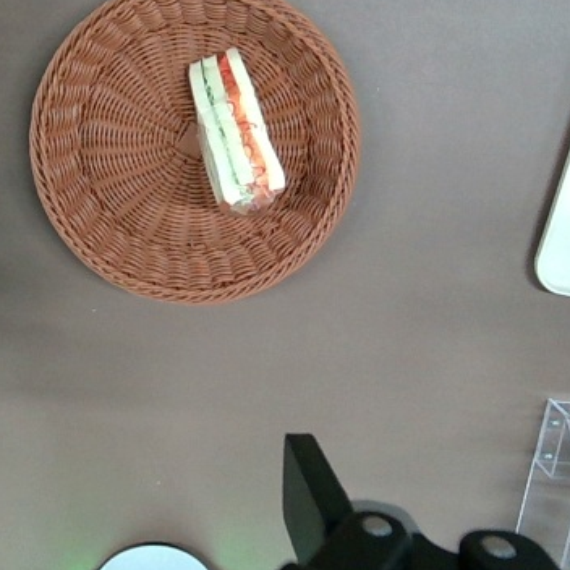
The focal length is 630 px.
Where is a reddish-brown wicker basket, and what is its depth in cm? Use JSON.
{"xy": [125, 190], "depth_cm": 60.6}
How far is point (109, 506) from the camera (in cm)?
69.4
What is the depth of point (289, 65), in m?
0.577
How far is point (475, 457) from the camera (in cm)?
68.6
